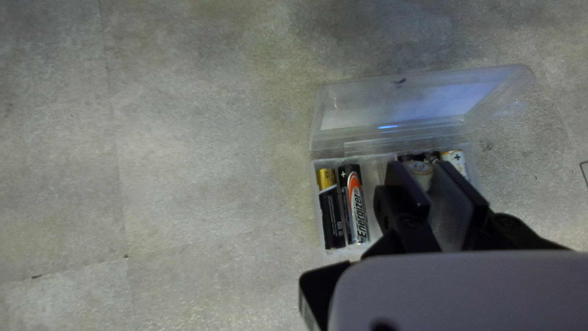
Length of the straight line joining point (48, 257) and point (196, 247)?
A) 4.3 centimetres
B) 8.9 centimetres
B
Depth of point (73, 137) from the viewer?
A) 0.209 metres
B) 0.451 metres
A
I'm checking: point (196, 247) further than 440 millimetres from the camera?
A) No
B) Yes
A
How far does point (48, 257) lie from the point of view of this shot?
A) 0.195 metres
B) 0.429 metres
A
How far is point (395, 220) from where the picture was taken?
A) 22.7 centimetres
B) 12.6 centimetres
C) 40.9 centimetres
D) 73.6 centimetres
B
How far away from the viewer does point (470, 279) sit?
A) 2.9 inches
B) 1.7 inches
A
